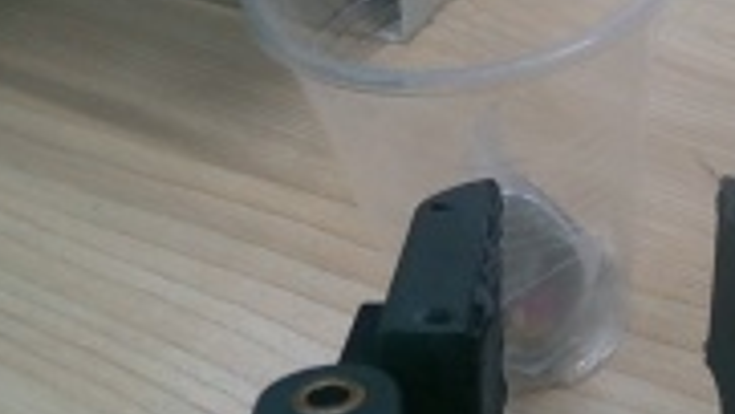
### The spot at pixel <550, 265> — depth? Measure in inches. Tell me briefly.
6in.

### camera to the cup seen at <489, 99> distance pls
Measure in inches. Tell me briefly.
I'd say 5in.

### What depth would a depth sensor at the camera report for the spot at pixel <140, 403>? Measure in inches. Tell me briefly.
8in from the camera.

